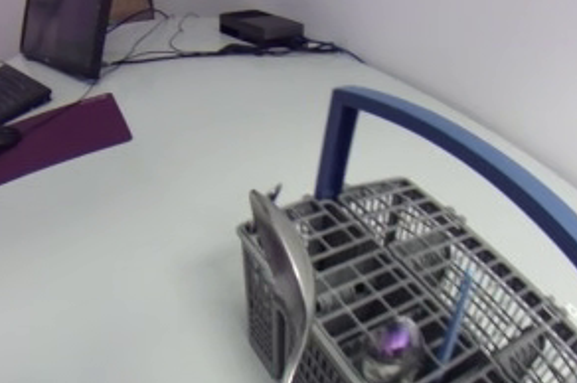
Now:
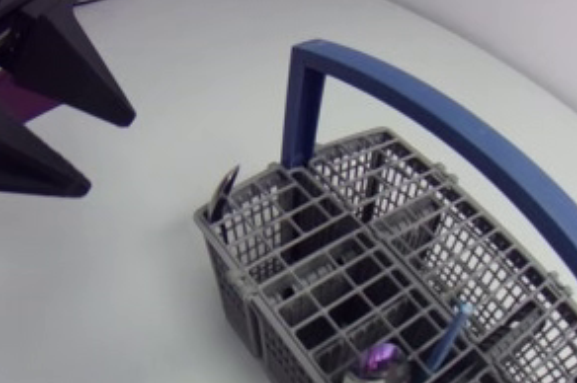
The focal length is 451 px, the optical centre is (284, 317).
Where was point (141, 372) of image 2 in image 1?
[162, 380]
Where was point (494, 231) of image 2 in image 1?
[497, 262]
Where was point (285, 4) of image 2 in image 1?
[316, 80]
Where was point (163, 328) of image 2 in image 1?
[187, 344]
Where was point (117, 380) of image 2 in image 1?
out of view
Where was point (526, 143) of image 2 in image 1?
hidden
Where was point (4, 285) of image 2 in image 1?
[37, 292]
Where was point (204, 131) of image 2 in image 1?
[237, 182]
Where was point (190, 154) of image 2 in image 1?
[224, 201]
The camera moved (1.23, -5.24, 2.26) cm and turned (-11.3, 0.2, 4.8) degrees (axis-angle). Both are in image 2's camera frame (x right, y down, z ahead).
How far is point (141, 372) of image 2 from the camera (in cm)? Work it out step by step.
Match in image 1: (162, 380)
Lens distortion: too large to triangulate
Estimated depth ≈ 32.9 cm
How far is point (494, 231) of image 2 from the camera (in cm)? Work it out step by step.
Match in image 1: (497, 262)
Lens distortion: too large to triangulate
Estimated depth ≈ 23.8 cm
